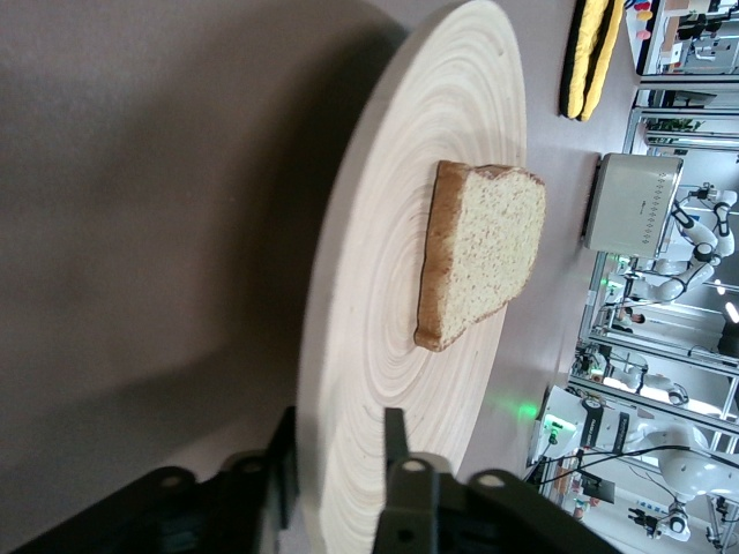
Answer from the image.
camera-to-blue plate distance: Not in this picture.
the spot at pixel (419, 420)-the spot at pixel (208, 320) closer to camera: The spot at pixel (208, 320).
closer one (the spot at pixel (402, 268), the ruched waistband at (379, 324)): No ruched waistband in this image.
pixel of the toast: (485, 260)
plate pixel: (393, 173)
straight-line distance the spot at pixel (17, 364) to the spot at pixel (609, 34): 77.7 centimeters.
